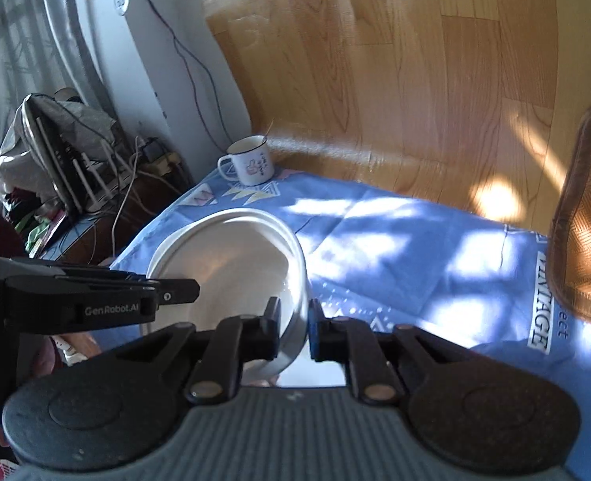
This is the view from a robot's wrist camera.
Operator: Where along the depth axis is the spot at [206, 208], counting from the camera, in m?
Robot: Approximately 0.632 meters.
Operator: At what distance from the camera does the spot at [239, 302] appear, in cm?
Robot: Approximately 18.7 centimeters.
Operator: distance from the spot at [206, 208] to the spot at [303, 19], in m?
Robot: Approximately 0.450 meters.
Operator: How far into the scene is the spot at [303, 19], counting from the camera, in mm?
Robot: Approximately 441 millimeters.
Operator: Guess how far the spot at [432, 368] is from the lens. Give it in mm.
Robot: Approximately 61 millimeters.
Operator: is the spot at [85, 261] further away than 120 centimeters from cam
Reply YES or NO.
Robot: NO.
